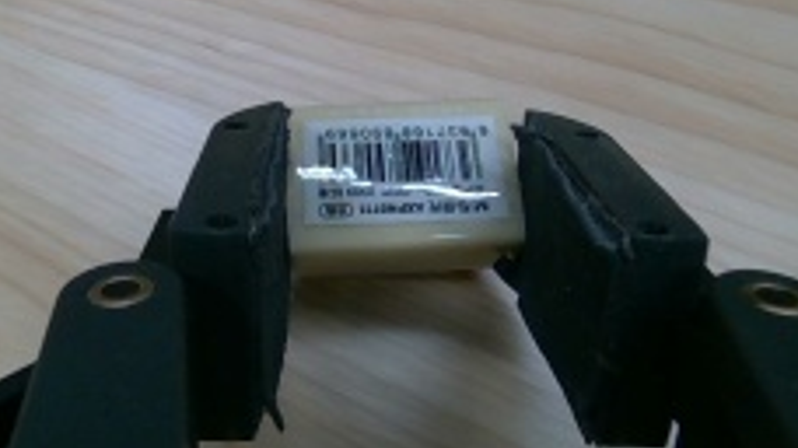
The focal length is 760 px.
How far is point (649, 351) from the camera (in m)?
0.072
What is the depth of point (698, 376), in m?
0.068
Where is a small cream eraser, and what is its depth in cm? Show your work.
Position in the image: (404, 190)
Opposite edges: (402, 107), (407, 271)
Size in the image = √((407 - 402)² + (271 - 107)²) = 164 px
Physical size ≈ 2.1 cm
Depth = focal length · physical size / size in the image = 760 · 2.1 / 164 = 9.7 cm
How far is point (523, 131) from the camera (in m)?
0.093
